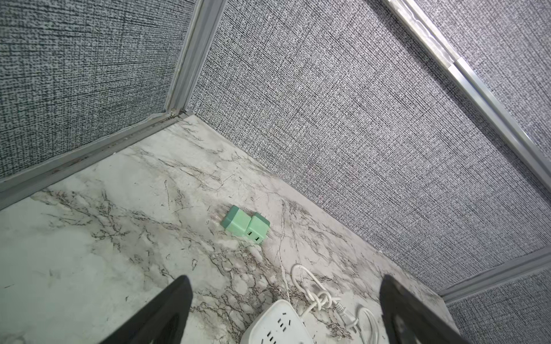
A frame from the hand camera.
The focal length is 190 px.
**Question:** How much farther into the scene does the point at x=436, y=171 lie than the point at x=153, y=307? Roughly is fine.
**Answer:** ~48 centimetres

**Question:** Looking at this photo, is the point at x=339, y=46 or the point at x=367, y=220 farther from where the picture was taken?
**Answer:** The point at x=367, y=220

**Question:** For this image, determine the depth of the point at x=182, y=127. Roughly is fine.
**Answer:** ~46 centimetres

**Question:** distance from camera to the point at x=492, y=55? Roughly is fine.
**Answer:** ~42 centimetres

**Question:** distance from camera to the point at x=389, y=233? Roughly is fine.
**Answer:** ~68 centimetres

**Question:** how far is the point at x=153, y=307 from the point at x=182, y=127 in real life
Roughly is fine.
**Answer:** ~46 centimetres

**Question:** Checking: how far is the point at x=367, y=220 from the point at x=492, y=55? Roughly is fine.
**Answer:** ~49 centimetres

